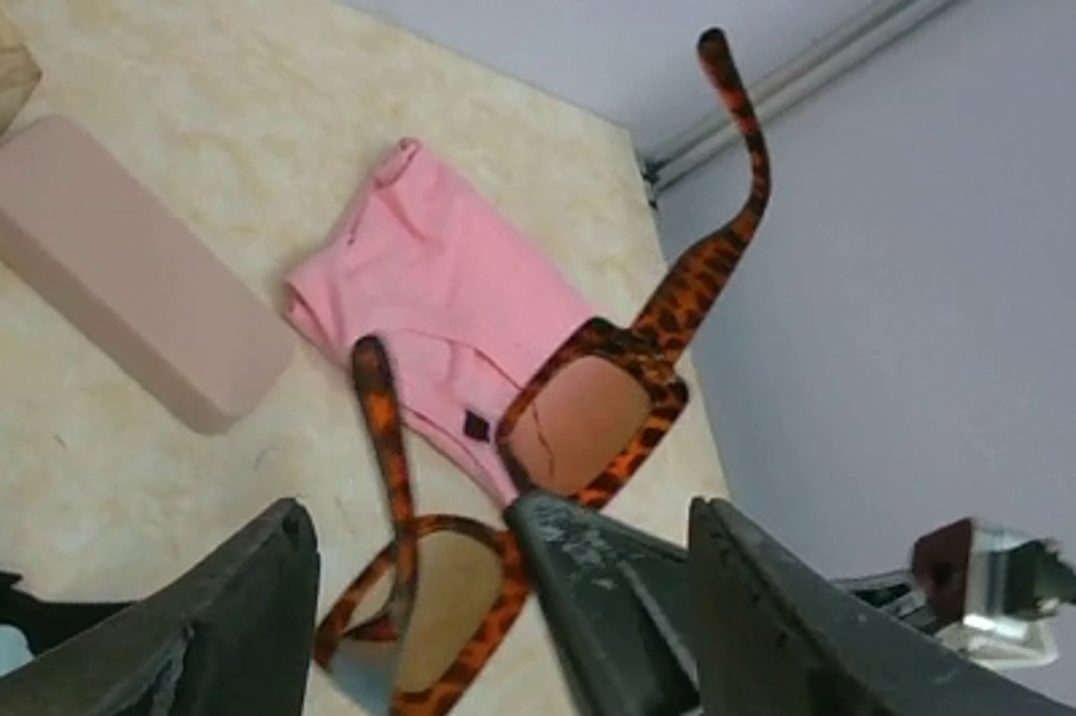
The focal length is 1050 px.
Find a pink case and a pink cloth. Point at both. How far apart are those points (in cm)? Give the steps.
Pink case: pixel (57, 208), depth ≈ 47.4 cm
Pink cloth: pixel (420, 267), depth ≈ 64.6 cm
Offset in the image plane ≈ 15.2 cm
Depth offset = 64.6 − 47.4 = 17.2 cm
Total distance = √(offset in the image plane² + depth offset²) = √(15.2² + 17.2²) = 23.0 cm
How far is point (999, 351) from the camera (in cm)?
75.6
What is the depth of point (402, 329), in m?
0.613
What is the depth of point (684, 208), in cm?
97.5
